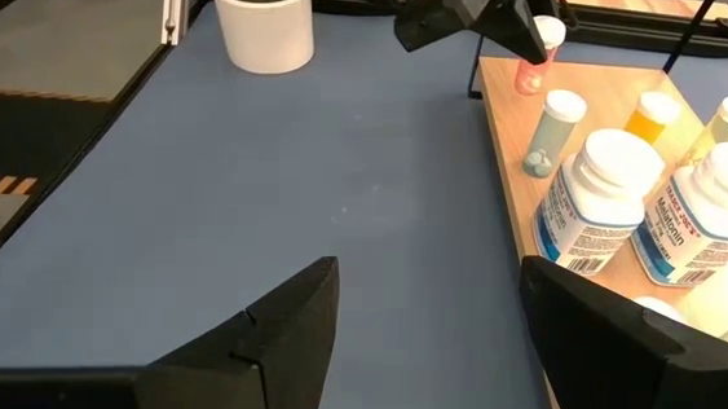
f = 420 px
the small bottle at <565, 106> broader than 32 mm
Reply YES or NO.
NO.
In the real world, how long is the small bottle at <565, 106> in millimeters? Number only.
63
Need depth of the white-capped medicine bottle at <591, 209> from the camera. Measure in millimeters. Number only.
220
